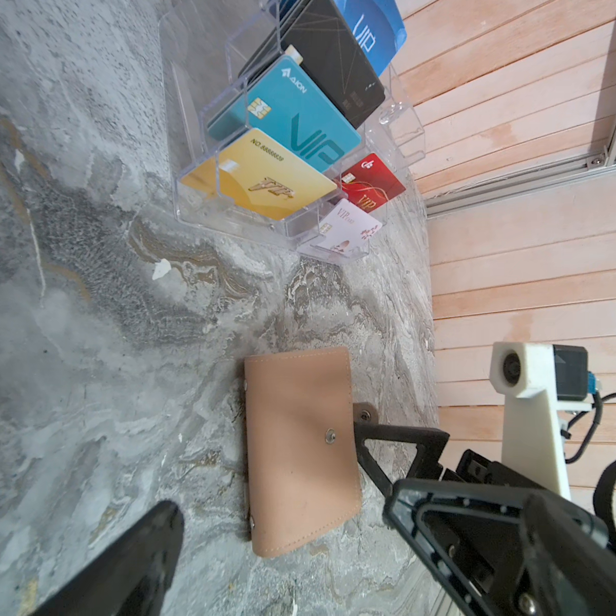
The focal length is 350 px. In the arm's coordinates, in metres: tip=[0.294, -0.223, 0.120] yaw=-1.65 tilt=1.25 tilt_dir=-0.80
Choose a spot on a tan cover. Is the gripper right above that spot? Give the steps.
Tan cover: at (305, 493)
Where the gripper would land: (105, 495)
Offset right in the image ≈ 0.101 m
Offset up in the image ≈ -0.008 m
Image right, in the arm's axes = (cos(yaw), sin(yaw)) = (cos(-1.65), sin(-1.65)) = (-0.079, -0.997)
Image up, in the arm's axes = (-sin(yaw), cos(yaw)) = (0.997, -0.079)
Move = offset right × image right + offset up × image up = 0.101 × (-0.079, -0.997) + (-0.008) × (0.997, -0.079) = (-0.016, -0.100) m
New position = tip + move = (0.294, -0.223) + (-0.016, -0.100) = (0.278, -0.323) m
Distance to move = √((-0.016)² + (-0.100)²) = 0.101 m
Lined up (within 0.02 m)? 0.101 ≥ 0.02, so no
